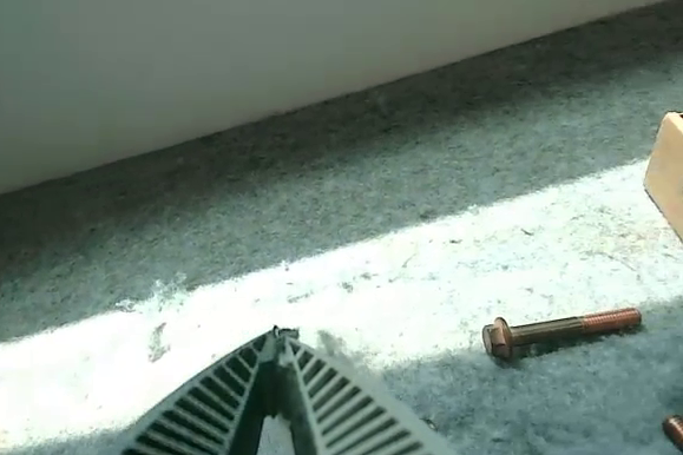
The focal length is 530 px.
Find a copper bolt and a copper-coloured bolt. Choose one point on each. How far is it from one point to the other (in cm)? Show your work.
Copper bolt: pixel (500, 336), depth ≈ 25.9 cm
Copper-coloured bolt: pixel (674, 423), depth ≈ 22.4 cm
Gap across the image ≈ 6.9 cm
Depth gap = 25.9 − 22.4 = 3.5 cm
Total distance = √(gap across the image² + depth gap²) = √(6.9² + 3.5²) = 7.7 cm
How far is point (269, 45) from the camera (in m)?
0.432
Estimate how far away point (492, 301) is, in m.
0.291
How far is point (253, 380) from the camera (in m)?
0.113
